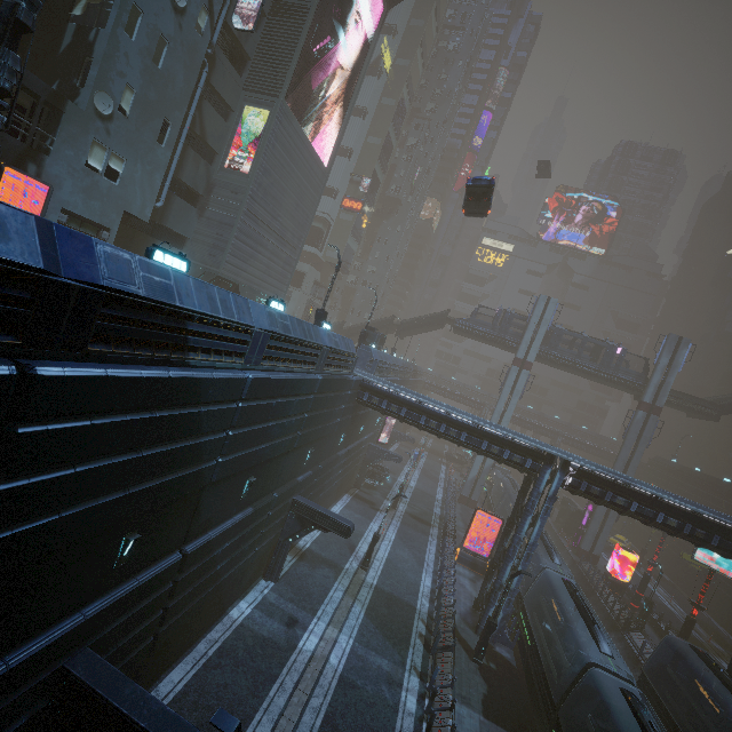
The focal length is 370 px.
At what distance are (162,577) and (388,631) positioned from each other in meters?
14.2

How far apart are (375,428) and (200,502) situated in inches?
1107

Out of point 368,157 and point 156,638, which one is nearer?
point 156,638

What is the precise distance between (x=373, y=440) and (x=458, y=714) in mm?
24205

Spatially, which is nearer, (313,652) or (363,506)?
(313,652)

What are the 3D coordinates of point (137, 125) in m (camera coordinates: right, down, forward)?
(-11.10, -11.72, 17.81)

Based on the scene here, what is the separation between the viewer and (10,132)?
14477 millimetres

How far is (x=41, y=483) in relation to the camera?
623 cm

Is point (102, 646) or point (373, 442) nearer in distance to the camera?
point (102, 646)

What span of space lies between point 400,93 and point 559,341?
141 ft

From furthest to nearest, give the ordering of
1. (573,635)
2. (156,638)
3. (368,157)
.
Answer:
(368,157) > (573,635) > (156,638)

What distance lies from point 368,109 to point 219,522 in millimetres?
58891

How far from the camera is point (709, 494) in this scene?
149ft

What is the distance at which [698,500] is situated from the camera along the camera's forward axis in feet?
154

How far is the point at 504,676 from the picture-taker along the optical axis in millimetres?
19750

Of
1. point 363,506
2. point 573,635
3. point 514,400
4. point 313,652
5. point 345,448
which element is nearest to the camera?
point 313,652

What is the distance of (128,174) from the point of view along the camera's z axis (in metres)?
18.2

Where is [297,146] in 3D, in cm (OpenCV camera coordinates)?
(-510, -1640, 2741)

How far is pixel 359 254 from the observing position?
250ft

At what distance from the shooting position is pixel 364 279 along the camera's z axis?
72625 mm

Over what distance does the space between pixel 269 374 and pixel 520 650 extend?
22.8m

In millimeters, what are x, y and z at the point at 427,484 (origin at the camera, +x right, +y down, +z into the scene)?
(7999, 15474, 47844)

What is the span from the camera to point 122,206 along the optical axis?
730 inches
